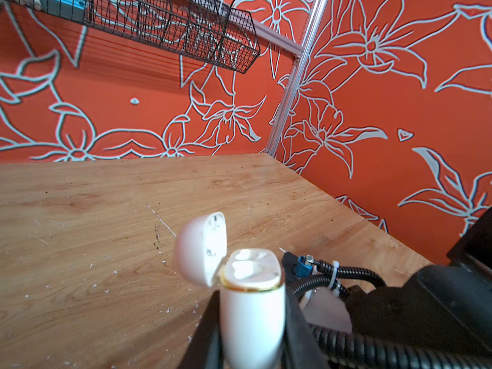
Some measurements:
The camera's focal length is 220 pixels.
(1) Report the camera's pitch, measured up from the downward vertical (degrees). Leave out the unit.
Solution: 64
